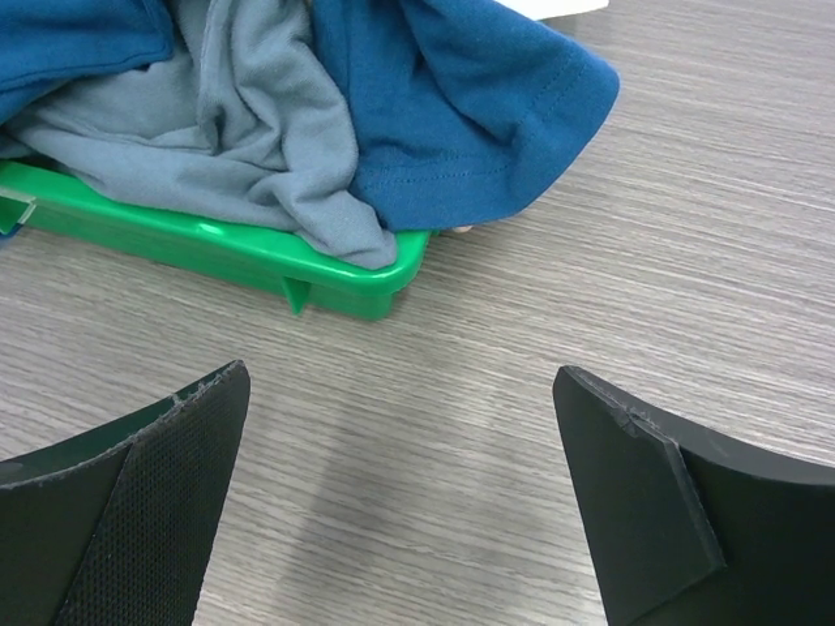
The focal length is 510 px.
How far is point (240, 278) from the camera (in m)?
0.231
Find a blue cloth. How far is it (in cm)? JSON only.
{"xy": [476, 103], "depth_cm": 17.2}
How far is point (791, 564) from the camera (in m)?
0.062
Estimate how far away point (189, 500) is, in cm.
10.9
